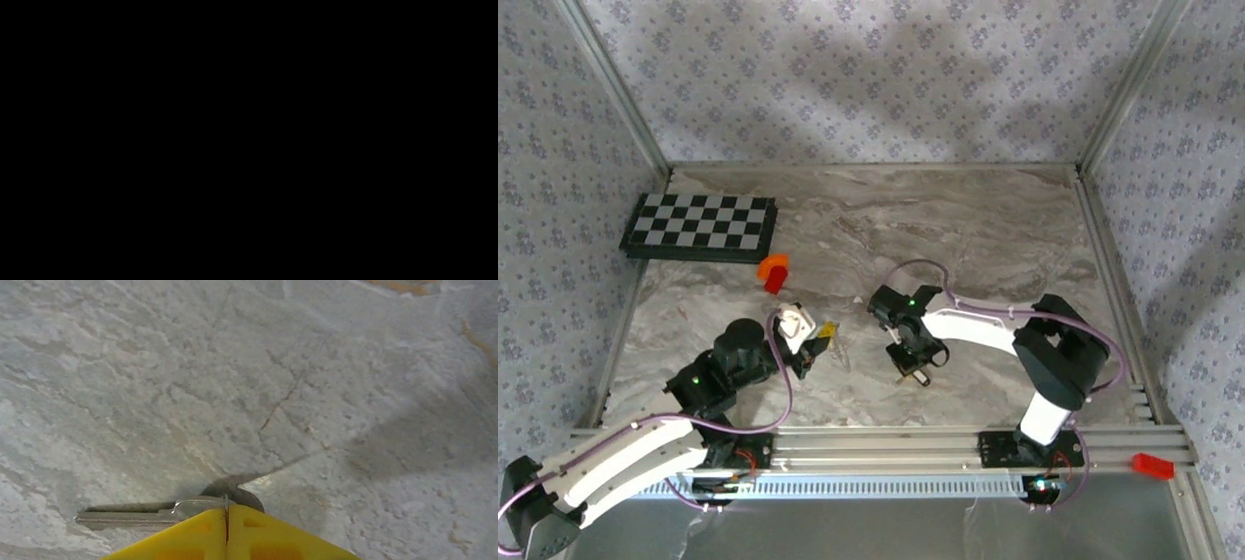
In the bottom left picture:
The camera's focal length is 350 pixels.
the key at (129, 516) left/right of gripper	left
